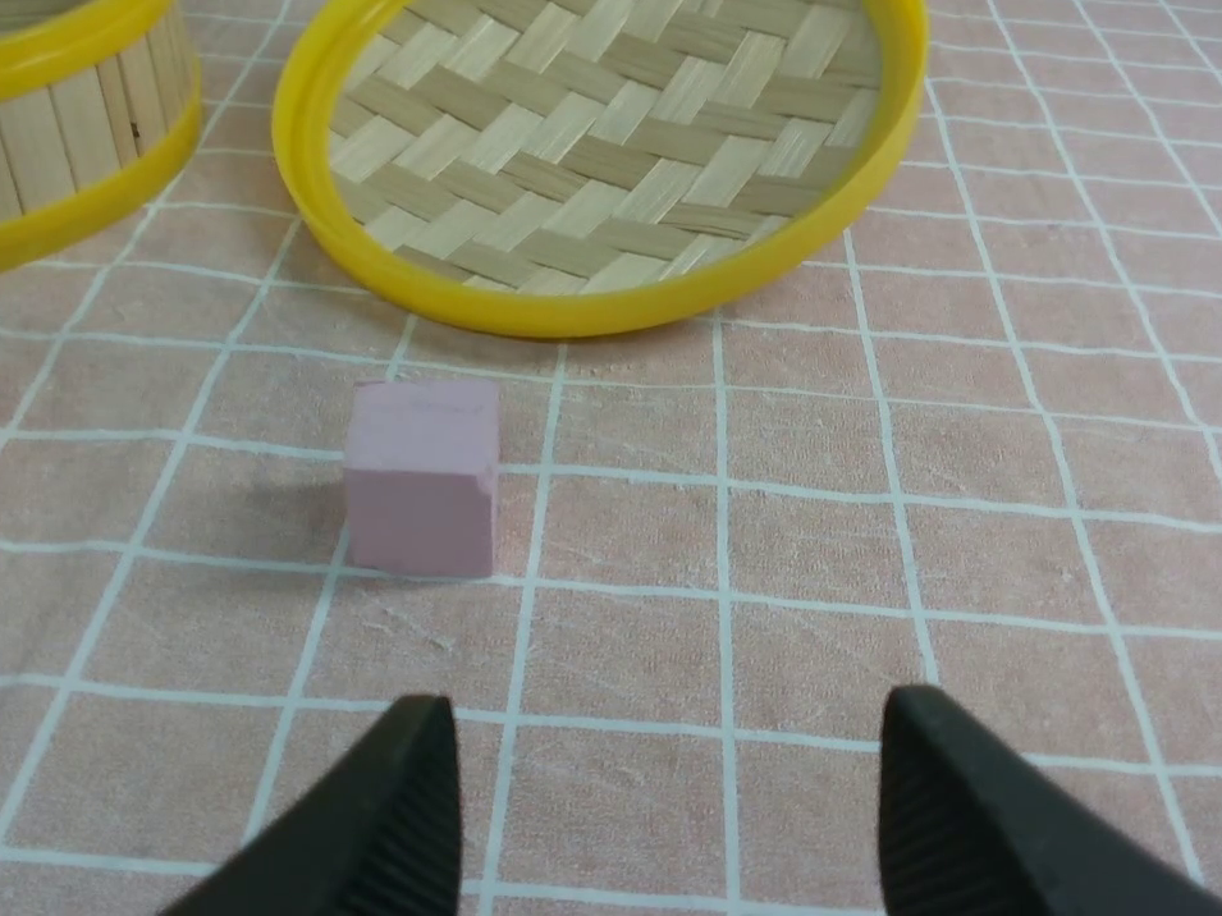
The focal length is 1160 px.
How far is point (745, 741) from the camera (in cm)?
25.6
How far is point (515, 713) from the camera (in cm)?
25.8
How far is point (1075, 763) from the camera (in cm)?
25.7
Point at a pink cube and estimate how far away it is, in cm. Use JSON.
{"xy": [422, 434], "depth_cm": 27.2}
